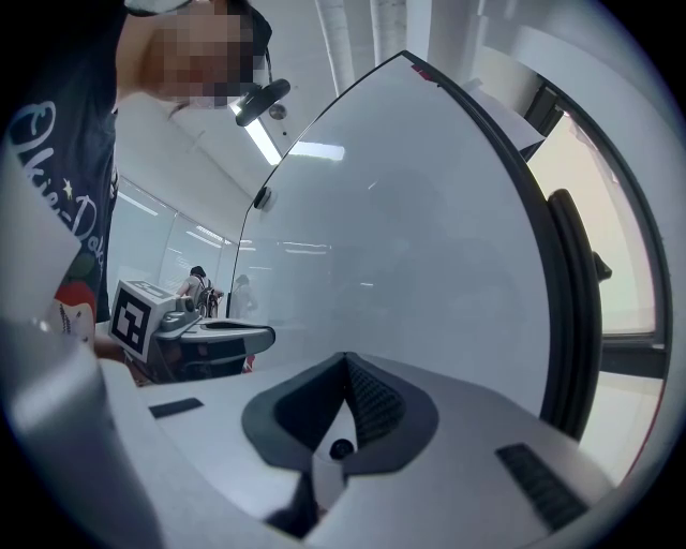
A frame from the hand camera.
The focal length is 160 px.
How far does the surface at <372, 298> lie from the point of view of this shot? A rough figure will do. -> approx. 184 mm
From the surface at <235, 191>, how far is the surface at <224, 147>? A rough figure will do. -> approx. 972 mm
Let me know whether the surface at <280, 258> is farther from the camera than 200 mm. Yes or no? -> yes
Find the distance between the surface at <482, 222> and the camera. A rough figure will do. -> approx. 110 mm
